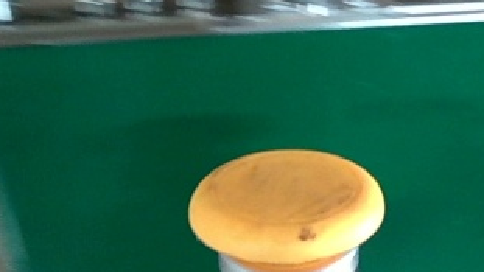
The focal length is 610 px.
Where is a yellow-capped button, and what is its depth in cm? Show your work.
Position in the image: (284, 210)
Edges: (190, 212), (383, 212)
Size in pixels = 383 − 190 = 193 px
Actual size ≈ 3.9 cm
Depth = focal length × actual size / size in pixels = 610 × 3.9 / 193 = 12.3 cm
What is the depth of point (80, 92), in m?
0.18
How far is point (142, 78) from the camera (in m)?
0.18
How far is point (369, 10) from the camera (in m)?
0.18
